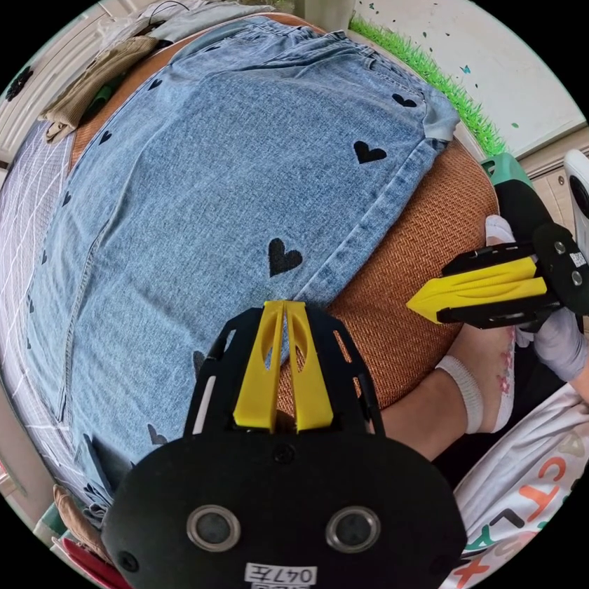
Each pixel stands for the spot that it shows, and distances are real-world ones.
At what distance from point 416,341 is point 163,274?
0.566 meters

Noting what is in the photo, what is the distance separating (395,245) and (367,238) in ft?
0.221

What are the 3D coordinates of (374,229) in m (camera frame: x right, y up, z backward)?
(0.150, 0.122, -0.342)

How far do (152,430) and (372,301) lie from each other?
64.4 centimetres

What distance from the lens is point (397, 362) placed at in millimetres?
362

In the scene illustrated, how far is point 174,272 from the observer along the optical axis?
378mm

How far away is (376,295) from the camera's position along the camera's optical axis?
1.223 feet

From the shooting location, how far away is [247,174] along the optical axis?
0.362m

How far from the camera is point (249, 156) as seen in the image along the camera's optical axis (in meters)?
0.357

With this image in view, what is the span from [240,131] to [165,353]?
52.6 centimetres

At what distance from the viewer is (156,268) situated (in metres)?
0.378

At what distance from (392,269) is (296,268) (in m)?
0.188

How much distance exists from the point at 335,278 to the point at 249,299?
0.554 feet

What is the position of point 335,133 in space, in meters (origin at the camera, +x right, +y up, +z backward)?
(0.092, 0.348, -0.341)

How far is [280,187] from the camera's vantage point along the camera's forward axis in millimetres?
363

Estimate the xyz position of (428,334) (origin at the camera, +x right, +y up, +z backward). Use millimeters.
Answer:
(289, -82, -365)

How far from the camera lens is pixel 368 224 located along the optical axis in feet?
1.137

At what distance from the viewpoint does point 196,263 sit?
0.379 metres
